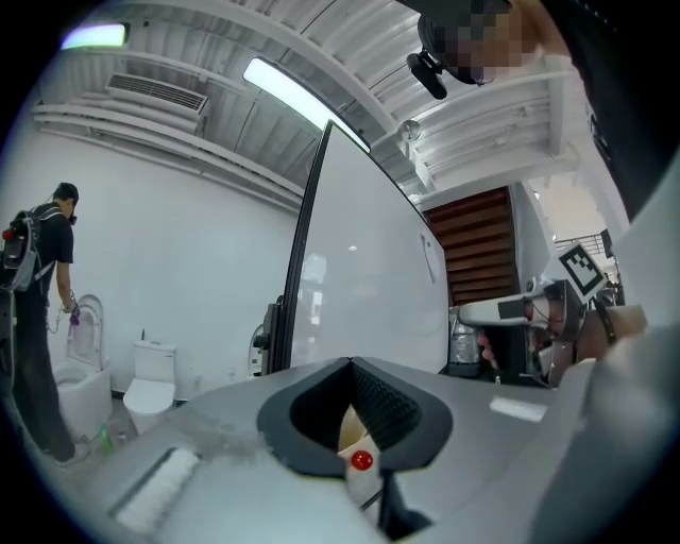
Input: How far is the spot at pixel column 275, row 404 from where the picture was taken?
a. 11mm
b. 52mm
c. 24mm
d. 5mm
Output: b.
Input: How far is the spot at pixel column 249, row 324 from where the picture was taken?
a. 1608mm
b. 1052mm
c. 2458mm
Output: a.
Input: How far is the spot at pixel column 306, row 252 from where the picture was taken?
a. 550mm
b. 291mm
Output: b.
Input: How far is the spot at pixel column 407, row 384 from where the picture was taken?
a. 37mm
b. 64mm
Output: b.
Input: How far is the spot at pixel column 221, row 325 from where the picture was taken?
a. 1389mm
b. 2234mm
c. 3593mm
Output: a.
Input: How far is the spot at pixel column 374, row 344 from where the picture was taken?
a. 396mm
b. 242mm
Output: a.
